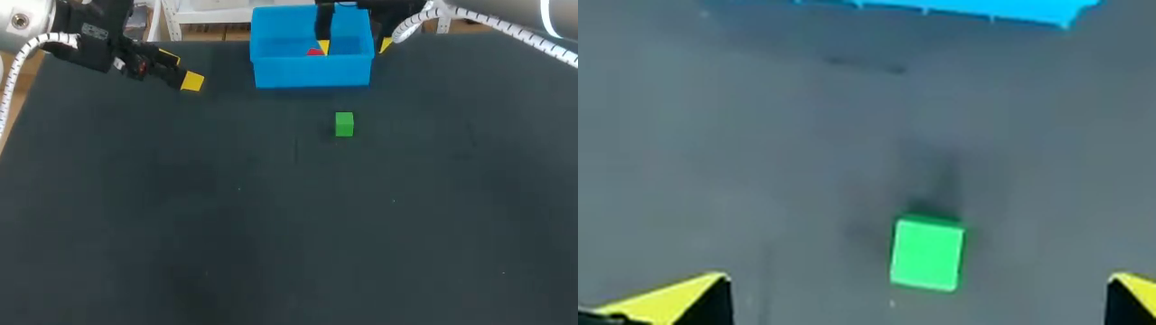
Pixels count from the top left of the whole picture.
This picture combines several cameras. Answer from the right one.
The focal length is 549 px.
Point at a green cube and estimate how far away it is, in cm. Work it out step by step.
Location: (927, 248)
Endpoints: (890, 247), (964, 256)
Size in the image = √((964 - 890)² + (256 - 247)²) = 75 px
Physical size ≈ 3.3 cm
Distance = focal length × physical size / size in the image = 549 × 3.3 / 75 = 24.2 cm
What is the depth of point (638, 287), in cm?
26.4
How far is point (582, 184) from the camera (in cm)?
27.2
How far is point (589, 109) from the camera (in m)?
0.278
